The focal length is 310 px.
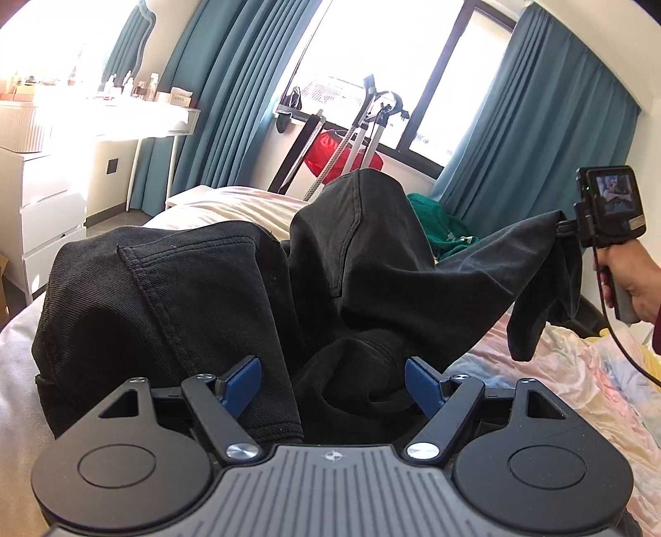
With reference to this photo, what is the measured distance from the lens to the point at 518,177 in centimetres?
165.0

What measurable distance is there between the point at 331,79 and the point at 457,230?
1.29 meters

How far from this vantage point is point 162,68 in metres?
1.38

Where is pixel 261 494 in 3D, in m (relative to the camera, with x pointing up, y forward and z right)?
(-0.038, 0.047, -0.014)

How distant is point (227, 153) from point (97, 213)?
0.92m

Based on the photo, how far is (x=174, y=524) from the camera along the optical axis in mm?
36

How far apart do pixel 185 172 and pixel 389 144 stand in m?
1.33

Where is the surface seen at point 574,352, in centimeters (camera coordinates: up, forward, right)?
(-21.9, 80.1, 81.1)

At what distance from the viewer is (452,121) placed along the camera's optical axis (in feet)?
5.60

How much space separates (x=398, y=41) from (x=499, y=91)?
0.75m

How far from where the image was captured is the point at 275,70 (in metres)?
1.46

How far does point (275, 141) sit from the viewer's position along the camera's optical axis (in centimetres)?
174.1

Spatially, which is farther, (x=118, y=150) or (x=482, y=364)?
(x=118, y=150)

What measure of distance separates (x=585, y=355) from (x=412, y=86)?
182.7 centimetres

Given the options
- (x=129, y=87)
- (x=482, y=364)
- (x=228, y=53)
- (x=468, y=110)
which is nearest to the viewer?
(x=482, y=364)

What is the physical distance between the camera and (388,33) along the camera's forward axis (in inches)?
60.14

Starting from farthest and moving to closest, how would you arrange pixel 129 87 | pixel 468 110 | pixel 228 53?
pixel 468 110, pixel 228 53, pixel 129 87

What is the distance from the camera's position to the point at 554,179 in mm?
1631

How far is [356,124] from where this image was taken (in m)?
1.18

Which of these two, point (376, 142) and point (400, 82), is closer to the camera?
point (376, 142)

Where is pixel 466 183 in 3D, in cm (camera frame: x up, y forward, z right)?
(63.7, 169.4, 80.0)

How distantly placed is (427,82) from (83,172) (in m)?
1.97

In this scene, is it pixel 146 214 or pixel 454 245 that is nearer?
pixel 454 245
